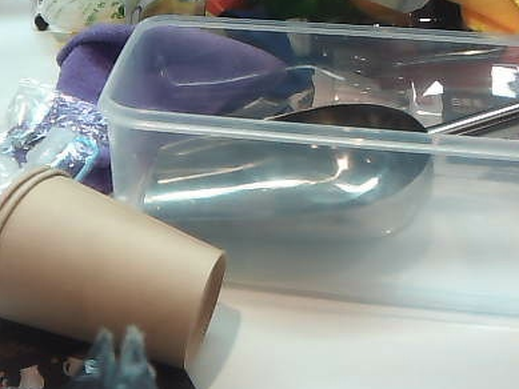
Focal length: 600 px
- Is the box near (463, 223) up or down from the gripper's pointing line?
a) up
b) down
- b
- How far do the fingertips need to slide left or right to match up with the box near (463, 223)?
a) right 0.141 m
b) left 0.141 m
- a
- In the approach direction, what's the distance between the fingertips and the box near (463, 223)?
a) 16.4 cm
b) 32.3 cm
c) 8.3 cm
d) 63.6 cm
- a
